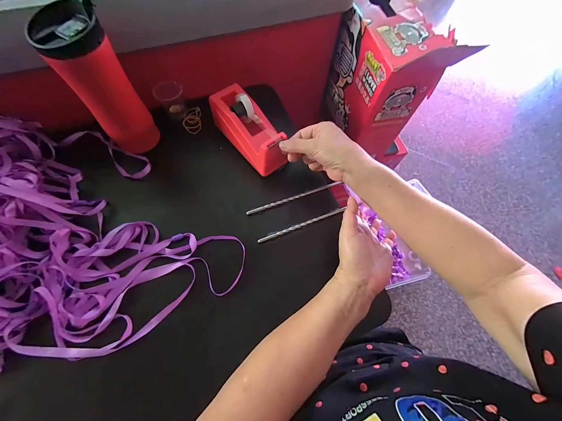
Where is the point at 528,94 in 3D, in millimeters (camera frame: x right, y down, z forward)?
(1944, -914, 1901)

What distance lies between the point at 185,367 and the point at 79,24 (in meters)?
1.150

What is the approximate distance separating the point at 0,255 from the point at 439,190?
1647 millimetres

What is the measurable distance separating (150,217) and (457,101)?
83.40 inches

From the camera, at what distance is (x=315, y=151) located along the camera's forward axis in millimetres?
335

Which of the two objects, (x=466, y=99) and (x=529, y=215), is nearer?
(x=529, y=215)

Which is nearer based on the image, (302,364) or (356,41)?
(302,364)

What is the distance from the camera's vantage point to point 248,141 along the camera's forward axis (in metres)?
0.387

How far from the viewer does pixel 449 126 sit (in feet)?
5.189

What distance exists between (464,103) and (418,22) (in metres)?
1.760

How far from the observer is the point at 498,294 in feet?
0.868

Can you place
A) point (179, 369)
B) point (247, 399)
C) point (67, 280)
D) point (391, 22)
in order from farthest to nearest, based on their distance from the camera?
point (179, 369), point (391, 22), point (67, 280), point (247, 399)

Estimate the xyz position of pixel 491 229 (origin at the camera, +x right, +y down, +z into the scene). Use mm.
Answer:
(1139, 101, 1309)

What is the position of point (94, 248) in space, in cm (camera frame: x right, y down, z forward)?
(-26.2, 5.3, 34.1)

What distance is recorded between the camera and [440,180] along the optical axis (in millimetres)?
1400

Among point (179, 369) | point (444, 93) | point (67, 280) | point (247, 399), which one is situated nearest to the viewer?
point (247, 399)

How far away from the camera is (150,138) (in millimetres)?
424

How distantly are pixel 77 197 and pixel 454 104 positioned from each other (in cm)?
216.2

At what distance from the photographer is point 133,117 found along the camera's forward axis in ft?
1.271

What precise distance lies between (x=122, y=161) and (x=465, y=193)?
162.4 centimetres

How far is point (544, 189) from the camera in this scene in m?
1.425

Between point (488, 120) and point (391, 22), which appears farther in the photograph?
point (488, 120)

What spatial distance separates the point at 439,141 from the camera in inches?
60.44
